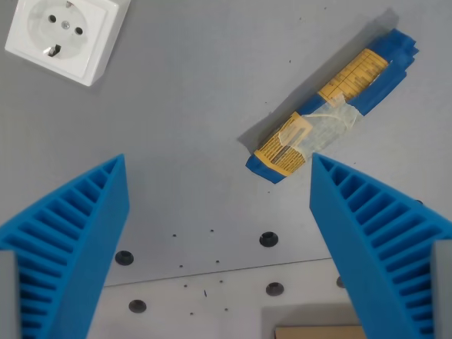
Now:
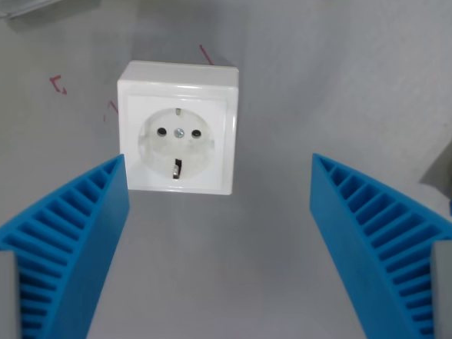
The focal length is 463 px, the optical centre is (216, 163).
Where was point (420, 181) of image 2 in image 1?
[238, 139]
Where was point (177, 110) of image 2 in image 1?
[68, 3]
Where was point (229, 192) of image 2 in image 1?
[89, 84]
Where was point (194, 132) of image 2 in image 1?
[77, 29]
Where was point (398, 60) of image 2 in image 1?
[246, 41]
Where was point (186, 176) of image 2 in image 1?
[58, 57]
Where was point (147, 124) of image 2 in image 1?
[41, 6]
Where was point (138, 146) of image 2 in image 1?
[28, 19]
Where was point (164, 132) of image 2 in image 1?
[54, 20]
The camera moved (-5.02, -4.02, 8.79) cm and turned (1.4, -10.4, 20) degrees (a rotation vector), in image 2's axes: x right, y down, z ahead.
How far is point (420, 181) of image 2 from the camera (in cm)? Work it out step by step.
In image 1: (238, 139)
Lens distortion: small
Without the rotation = (238, 139) rotated by (-1.4, 10.4, -20) degrees = (314, 129)
Disparity in x = 314 − 420 = -106 px
Pixels from centre = 314 − 216 = 98 px
Depth = (focal length × move right − pixels from centre × move ahead) / disparity = (463 × (-5.02) − 98 × 8.79) / (-106) = (-2324.26 − 861.42) / (-106) = -3185.68 / (-106) = 30.1 cm
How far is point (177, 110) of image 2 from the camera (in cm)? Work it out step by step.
In image 1: (68, 3)
Lens distortion: small
Without the rotation = (68, 3) rotated by (-1.4, 10.4, -20) degrees = (115, 65)
Disparity in x = 115 − 177 = -62 px
Pixels from centre = 115 − 216 = -101 px
Depth = (focal length × move right − pixels from centre × move ahead) / disparity = (463 × (-5.02) − (-101) × 8.79) / (-62) = (-2324.26 − (-887.79)) / (-62) = -1436.47 / (-62) = 23.2 cm
